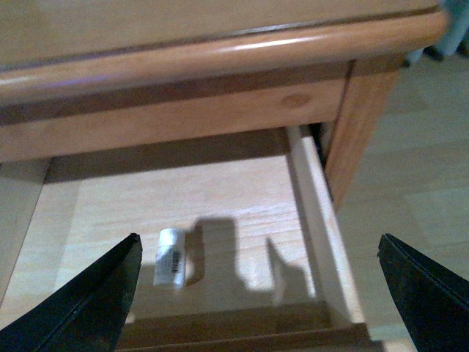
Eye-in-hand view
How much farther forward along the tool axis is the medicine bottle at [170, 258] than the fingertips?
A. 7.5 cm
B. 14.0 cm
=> B.
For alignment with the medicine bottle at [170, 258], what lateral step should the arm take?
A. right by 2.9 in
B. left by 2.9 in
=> B.
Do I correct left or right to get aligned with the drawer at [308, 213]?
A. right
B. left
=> A.
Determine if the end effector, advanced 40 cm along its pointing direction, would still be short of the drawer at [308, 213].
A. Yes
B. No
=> B.
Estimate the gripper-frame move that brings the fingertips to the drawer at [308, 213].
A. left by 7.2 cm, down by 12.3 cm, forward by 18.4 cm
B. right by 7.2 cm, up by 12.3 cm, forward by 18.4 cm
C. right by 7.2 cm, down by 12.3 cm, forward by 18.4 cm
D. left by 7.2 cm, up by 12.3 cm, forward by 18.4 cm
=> C.
